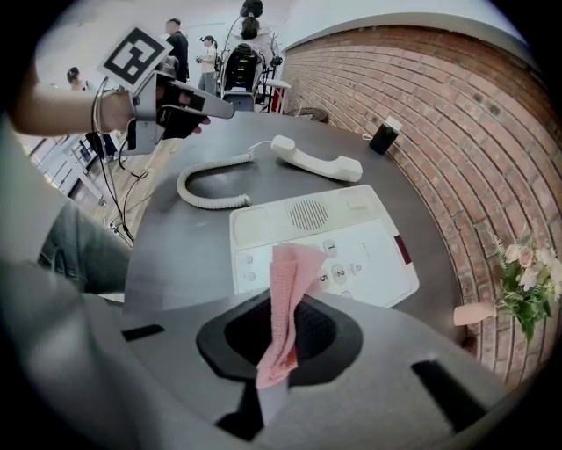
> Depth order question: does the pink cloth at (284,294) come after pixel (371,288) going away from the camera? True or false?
False
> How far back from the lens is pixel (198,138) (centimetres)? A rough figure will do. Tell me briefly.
Close to 28 cm.
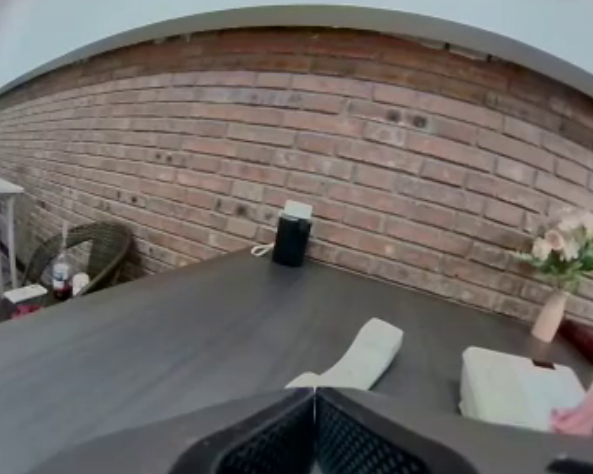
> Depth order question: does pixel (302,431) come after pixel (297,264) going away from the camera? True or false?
False
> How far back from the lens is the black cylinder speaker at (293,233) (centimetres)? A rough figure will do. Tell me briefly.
Close to 63 cm.
